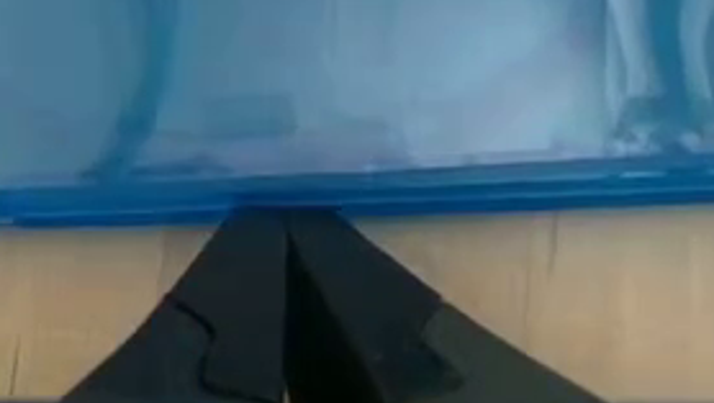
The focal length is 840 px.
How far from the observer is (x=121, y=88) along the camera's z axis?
10.5 centimetres

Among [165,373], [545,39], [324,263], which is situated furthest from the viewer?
[545,39]

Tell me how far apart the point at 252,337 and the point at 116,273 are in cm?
4.1

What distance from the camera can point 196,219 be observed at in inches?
4.13

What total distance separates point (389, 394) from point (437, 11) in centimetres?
5.9

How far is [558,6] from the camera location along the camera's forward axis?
10.9 cm

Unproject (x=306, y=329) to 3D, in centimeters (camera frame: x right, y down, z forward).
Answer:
(-0.6, 1.3, 8.8)

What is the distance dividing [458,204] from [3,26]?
65 millimetres

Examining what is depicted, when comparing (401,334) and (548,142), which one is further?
(548,142)

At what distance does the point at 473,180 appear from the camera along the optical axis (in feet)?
0.344

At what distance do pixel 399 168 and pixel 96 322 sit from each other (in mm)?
43

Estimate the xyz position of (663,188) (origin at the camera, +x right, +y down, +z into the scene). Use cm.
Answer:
(3.5, -0.2, 10.6)

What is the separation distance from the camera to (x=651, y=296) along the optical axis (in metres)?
0.106

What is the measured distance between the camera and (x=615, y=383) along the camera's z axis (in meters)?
0.104

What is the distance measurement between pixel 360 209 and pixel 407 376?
0.041 m

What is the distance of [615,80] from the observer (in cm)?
10.7

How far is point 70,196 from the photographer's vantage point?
10.3cm

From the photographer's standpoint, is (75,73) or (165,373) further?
(75,73)

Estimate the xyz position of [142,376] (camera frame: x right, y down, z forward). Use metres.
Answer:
(-0.016, 0.013, 0.062)

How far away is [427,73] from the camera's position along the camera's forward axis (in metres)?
0.107

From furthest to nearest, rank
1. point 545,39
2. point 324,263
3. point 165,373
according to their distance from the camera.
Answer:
1. point 545,39
2. point 324,263
3. point 165,373

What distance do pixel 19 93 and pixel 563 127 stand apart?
70 mm

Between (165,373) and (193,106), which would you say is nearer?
(165,373)
